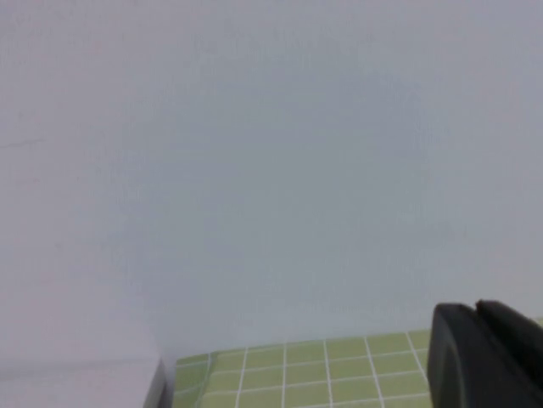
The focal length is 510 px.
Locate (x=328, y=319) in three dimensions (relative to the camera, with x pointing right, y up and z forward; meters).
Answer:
(0.073, -0.127, 0.596)

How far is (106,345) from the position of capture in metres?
0.61

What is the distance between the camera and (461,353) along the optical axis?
0.09 metres

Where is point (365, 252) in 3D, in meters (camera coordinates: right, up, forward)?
(0.113, -0.049, 0.583)

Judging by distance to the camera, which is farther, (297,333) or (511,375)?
(297,333)

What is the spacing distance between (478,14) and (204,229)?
0.36 m

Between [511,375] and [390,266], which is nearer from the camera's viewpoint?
[511,375]

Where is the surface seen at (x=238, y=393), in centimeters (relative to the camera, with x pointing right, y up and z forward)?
(-2.6, -18.1, 51.0)

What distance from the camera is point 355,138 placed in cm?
54.9

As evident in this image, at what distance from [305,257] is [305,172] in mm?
99

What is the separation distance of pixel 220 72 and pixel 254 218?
161mm

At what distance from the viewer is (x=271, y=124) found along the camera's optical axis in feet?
1.80

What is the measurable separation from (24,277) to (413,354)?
44.4 cm

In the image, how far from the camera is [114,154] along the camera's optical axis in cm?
56.3

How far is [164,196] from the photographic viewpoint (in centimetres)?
57.4

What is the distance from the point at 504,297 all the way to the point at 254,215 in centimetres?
29.7

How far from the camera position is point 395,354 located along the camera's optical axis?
54.0cm

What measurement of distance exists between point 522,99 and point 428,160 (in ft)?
0.36

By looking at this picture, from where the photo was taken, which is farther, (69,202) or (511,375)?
(69,202)

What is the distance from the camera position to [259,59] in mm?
528

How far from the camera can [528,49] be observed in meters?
0.52
